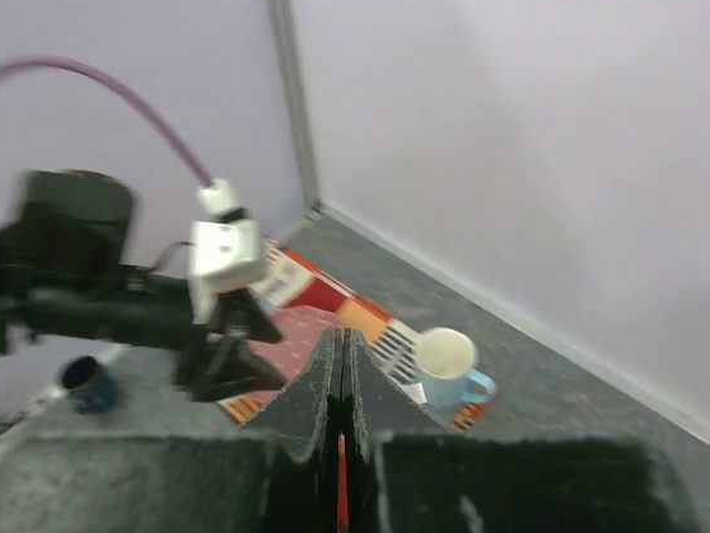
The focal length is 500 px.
Estimate the depth separation of the spot at pixel (367,210) relative to the spot at pixel (477,430).
1) 22.0 centimeters
2) 31.1 centimeters
3) 43.9 centimeters
Answer: 2)
distance camera the spot at pixel (613,4)
1) 50.8 centimeters
2) 100.1 centimeters
3) 197.5 centimeters
4) 25.7 centimeters
Answer: 1)
Please tell me the depth of the spot at pixel (129,130) as seen from the camera.
1) 121.4 centimeters
2) 307.7 centimeters
3) 193.3 centimeters
4) 76.2 centimeters
Answer: 4)
For my depth test, please say which of the spot at pixel (504,19) and the spot at pixel (529,420) is the farther object.
1) the spot at pixel (504,19)
2) the spot at pixel (529,420)
Answer: 2)
Check: the spot at pixel (125,153) nearer than 40 centimeters to camera?
1) Yes
2) No
Answer: 2)
